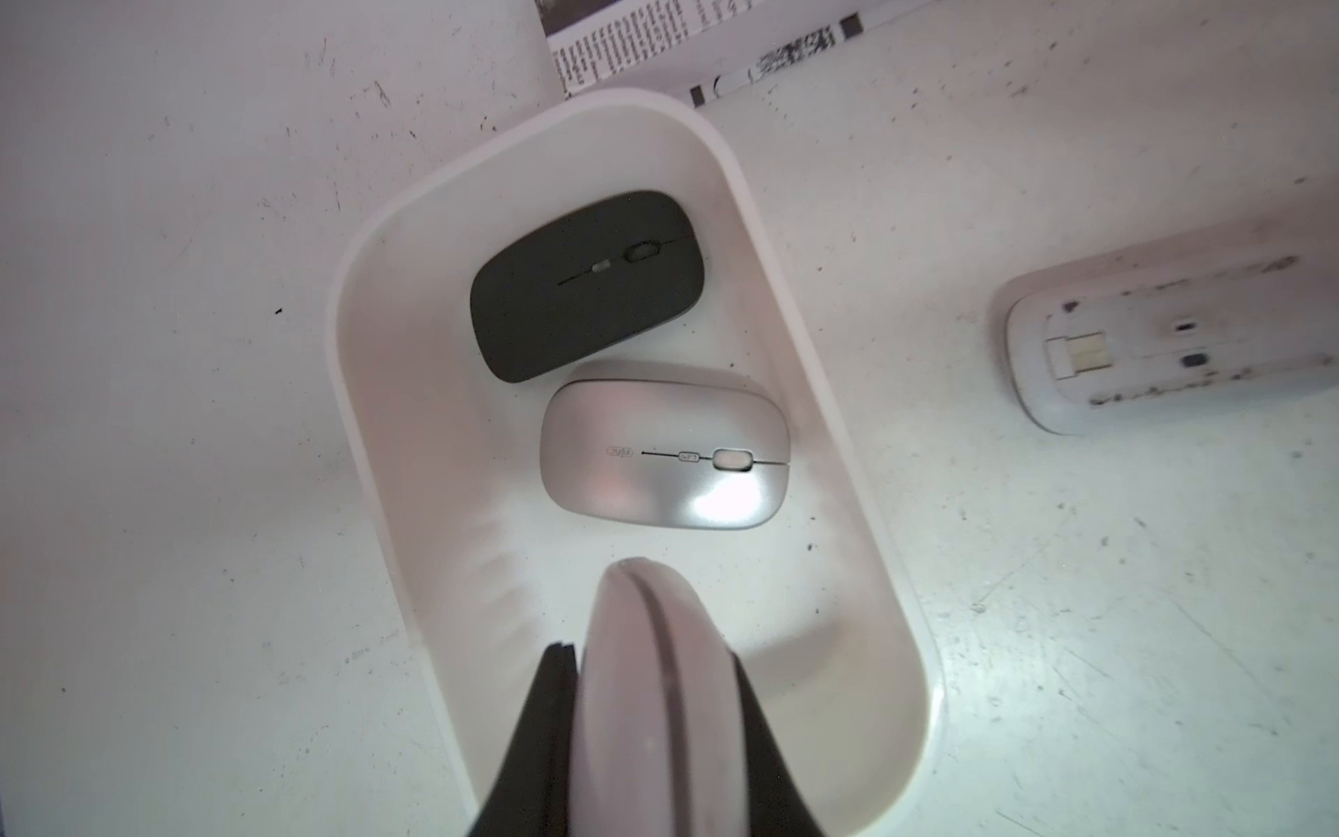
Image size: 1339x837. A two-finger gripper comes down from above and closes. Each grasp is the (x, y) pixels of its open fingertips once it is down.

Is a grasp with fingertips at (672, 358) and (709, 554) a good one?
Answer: Yes

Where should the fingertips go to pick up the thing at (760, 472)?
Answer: [[656, 548], [666, 361]]

